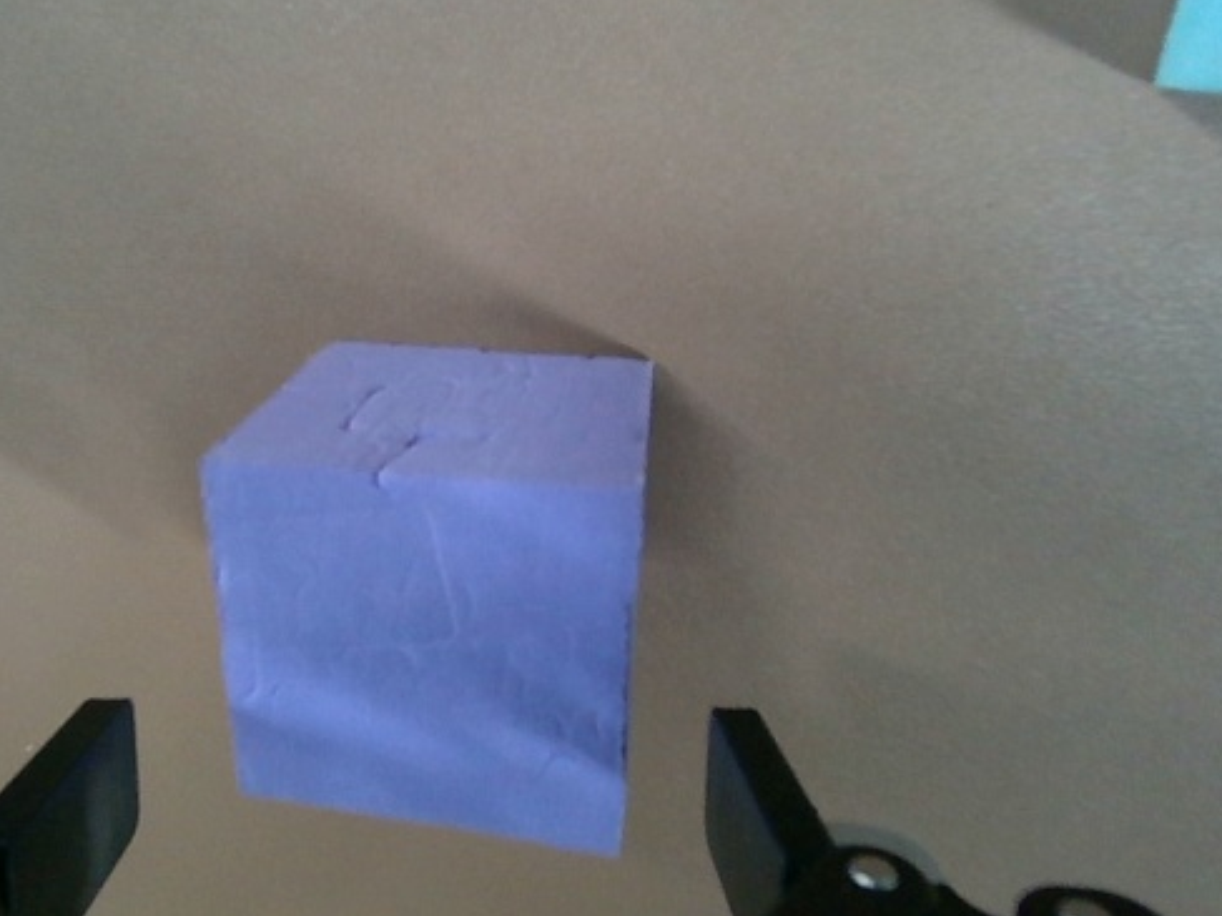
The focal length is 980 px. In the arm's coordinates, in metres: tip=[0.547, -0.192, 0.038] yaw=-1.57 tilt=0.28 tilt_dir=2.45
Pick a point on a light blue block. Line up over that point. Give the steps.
Light blue block: at (1220, 48)
Going straight down, the gripper lands at: (423, 755)
Error right in the image ≈ 0.112 m
Error up in the image ≈ 0.111 m
Image right, in the arm's axes = (cos(yaw), sin(yaw)) = (cos(-1.57), sin(-1.57)) = (0.001, -1.000)
Image up, in the arm's axes = (-sin(yaw), cos(yaw)) = (1.000, 0.001)
Move = error right · image right + error up · image up = 0.112 · (0.001, -1.000) + 0.111 · (1.000, 0.001) = (0.111, -0.112) m
New position = tip + move = (0.547, -0.192) + (0.111, -0.112) = (0.658, -0.304) m
Distance to move = √(0.111² + (-0.112)²) = 0.158 m
Already lined up (within 0.02 m)? 0.158 ≥ 0.02, so no
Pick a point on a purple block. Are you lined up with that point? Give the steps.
Purple block: at (430, 508)
Going straight down, the gripper lands at: (423, 755)
Error right in the image ≈ 0.007 m
Error up in the image ≈ 0.053 m
Image right, in the arm's axes = (cos(yaw), sin(yaw)) = (cos(-1.57), sin(-1.57)) = (0.001, -1.000)
Image up, in the arm's axes = (-sin(yaw), cos(yaw)) = (1.000, 0.001)
Move = error right · image right + error up · image up = 0.007 · (0.001, -1.000) + 0.053 · (1.000, 0.001) = (0.053, -0.007) m
New position = tip + move = (0.547, -0.192) + (0.053, -0.007) = (0.600, -0.199) m
Distance to move = √(0.053² + (-0.007)²) = 0.053 m
Lined up (within 0.02 m)? 0.053 ≥ 0.02, so no
